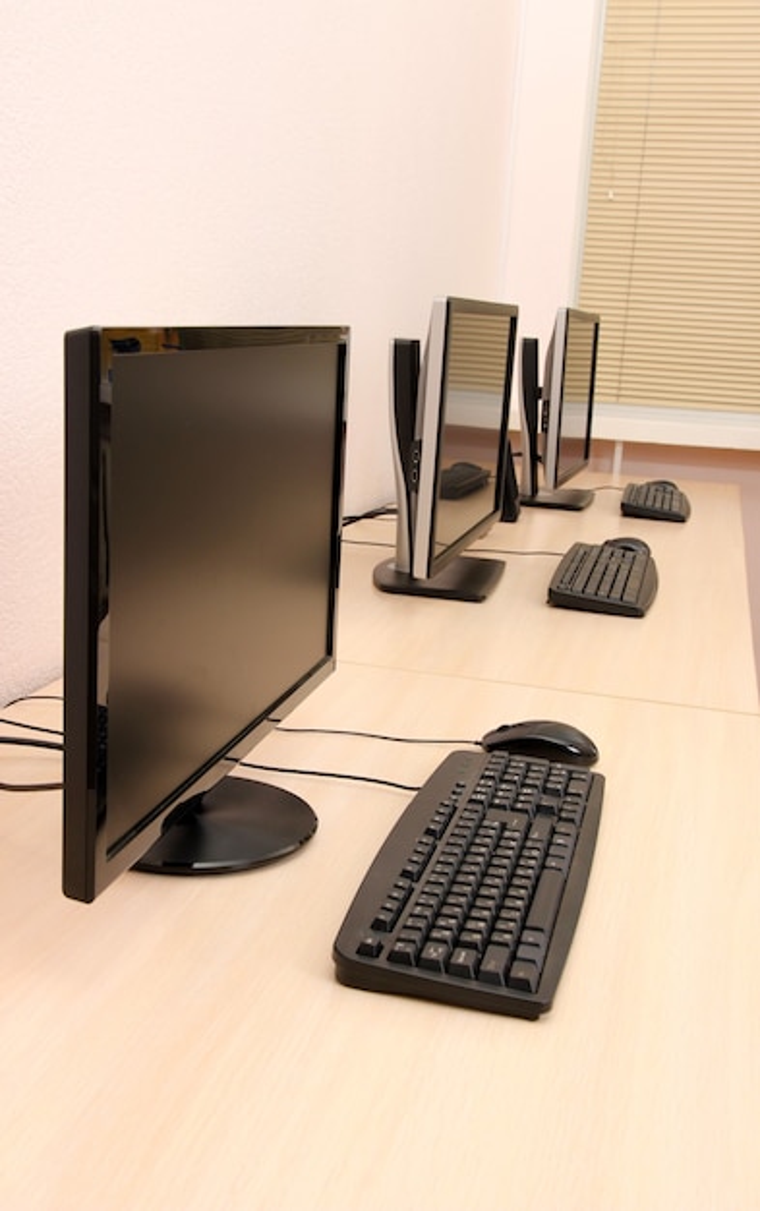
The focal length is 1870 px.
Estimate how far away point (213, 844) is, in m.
1.421
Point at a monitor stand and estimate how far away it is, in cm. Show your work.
Location: (231, 830)
Edges: (136, 863), (310, 807)
Size in the image = √((310 - 136)² + (863 - 807)²) = 183 px
True size ≈ 14.1 cm
Distance = focal length × true size / size in the image = 1870 × 14.1 / 183 = 144.1 cm
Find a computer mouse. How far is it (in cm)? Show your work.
Location: (544, 741)
Edges: (484, 736), (598, 751)
Size in the image = √((598 - 484)² + (751 - 736)²) = 115 px
True size ≈ 10.1 cm
Distance = focal length × true size / size in the image = 1870 × 10.1 / 115 = 164.2 cm
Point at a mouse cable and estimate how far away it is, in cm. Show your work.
Location: (376, 736)
Edges: (277, 728), (478, 743)
Size in the image = √((478 - 277)² + (743 - 728)²) = 202 px
True size ≈ 18.2 cm
Distance = focal length × true size / size in the image = 1870 × 18.2 / 202 = 168.5 cm
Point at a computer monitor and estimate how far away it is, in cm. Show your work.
Location: (192, 587)
Edges: (161, 869), (223, 327)
Size in the image = √((223 - 161)² + (869 - 327)²) = 546 px
True size ≈ 38.0 cm
Distance = focal length × true size / size in the image = 1870 × 38.0 / 546 = 130.1 cm
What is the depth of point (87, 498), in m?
1.144
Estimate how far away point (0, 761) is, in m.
1.545
